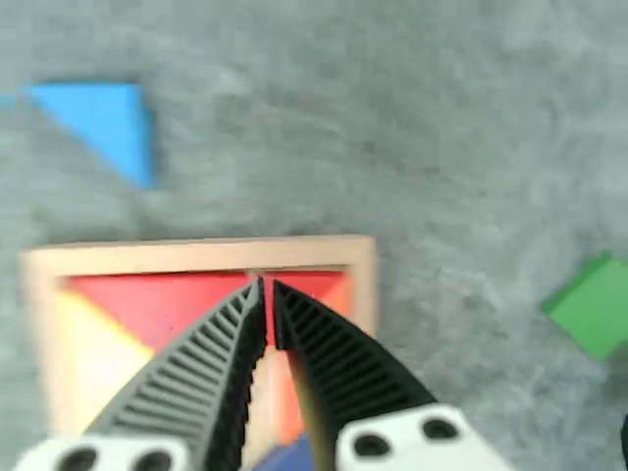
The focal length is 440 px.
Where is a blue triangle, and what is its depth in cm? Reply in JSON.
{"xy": [105, 113], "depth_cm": 14.4}
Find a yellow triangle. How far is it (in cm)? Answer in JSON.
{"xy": [105, 355], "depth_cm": 16.0}
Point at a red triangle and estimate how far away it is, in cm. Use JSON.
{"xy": [155, 304], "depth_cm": 15.8}
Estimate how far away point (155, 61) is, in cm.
15.1
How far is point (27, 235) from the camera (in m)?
0.157
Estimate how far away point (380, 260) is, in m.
0.178
